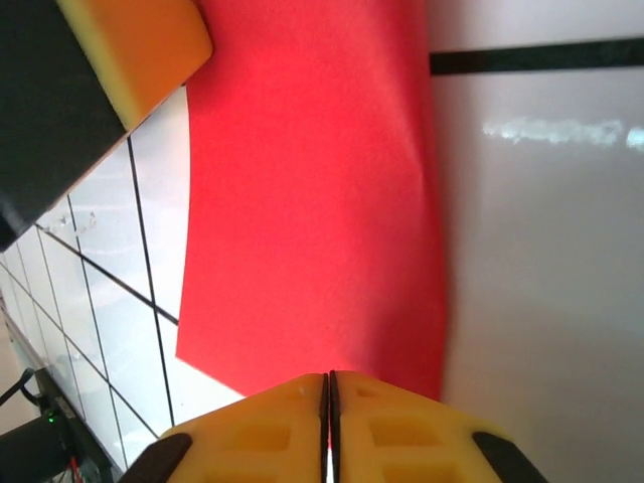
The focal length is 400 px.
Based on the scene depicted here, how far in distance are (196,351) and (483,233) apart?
0.135 metres

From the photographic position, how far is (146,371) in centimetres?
22.4

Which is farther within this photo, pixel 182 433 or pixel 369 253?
pixel 369 253

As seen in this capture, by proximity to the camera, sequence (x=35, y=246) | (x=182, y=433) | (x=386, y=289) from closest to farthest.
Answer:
(x=182, y=433)
(x=386, y=289)
(x=35, y=246)

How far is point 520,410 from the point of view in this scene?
78mm

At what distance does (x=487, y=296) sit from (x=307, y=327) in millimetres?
56

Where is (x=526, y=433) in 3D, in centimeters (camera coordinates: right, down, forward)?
(4.1, 3.7, 7.9)

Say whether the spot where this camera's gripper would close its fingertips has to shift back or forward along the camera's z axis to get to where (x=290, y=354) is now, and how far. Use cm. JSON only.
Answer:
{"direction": "forward", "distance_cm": 3.2}

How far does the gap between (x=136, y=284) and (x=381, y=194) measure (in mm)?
159

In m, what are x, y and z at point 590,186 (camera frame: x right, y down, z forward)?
(0.042, -0.009, 0.061)

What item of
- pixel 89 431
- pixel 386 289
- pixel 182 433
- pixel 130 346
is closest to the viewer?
pixel 182 433

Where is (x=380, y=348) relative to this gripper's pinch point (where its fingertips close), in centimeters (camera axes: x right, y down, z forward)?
(1.3, -0.9, 0.7)

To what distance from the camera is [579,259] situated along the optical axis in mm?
65

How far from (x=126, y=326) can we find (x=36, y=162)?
0.165 meters

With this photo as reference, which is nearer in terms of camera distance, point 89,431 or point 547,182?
point 547,182

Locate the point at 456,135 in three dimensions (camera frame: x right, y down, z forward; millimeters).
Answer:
(25, -20, 73)

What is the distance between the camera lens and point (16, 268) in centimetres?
43.3

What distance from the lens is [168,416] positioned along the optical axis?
0.715 ft

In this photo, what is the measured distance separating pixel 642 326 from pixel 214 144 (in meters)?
0.113

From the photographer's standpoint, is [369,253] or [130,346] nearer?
[369,253]

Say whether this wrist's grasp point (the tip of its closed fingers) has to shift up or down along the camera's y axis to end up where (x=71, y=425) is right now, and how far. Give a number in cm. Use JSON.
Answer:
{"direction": "down", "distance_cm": 14.7}

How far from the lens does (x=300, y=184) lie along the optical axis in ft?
0.344

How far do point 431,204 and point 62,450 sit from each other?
18.72 inches

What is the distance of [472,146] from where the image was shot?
7.2cm

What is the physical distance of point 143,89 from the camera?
0.092 meters

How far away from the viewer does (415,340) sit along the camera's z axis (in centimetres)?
9.2

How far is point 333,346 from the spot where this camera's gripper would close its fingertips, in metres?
0.019
